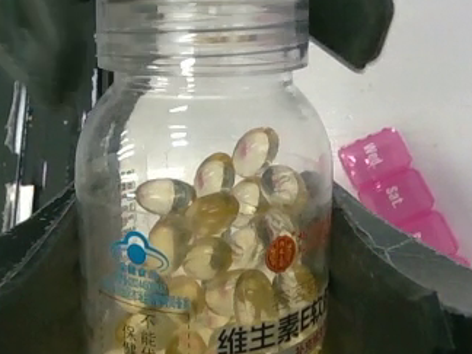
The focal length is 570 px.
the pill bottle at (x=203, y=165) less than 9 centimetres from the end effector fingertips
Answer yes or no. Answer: yes
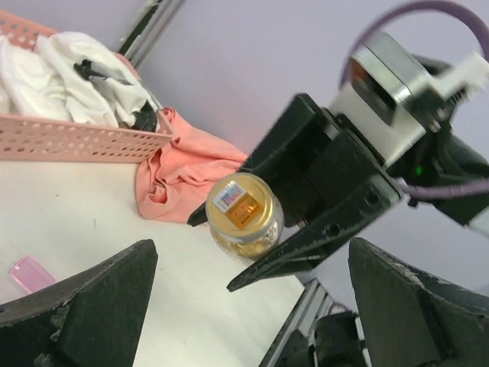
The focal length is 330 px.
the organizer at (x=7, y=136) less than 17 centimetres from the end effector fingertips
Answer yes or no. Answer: no
